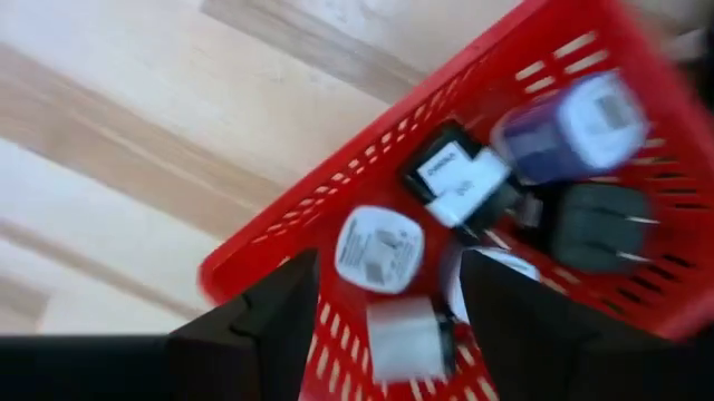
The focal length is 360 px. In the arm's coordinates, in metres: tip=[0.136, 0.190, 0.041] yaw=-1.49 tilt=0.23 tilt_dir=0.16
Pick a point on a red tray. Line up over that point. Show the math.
Red tray: pixel (280, 251)
Going straight down, the gripper lands at: (387, 243)
Offset right in the image ≈ -0.044 m
Offset up in the image ≈ -0.006 m
Image right, in the arm's axes = (cos(yaw), sin(yaw)) = (cos(-1.49), sin(-1.49)) = (0.081, -0.997)
Image up, in the arm's axes = (-sin(yaw), cos(yaw)) = (0.997, 0.081)
Move = offset right · image right + offset up · image up = -0.044 · (0.081, -0.997) + (-0.006) · (0.997, 0.081) = (-0.010, 0.043) m
Target = tip + move = (0.136, 0.190) + (-0.010, 0.043) = (0.126, 0.233) m
Distance to move = √((-0.010)² + 0.043²) = 0.044 m
Lined up before moving (within 0.02 m)? 0.044 ≥ 0.02, so no
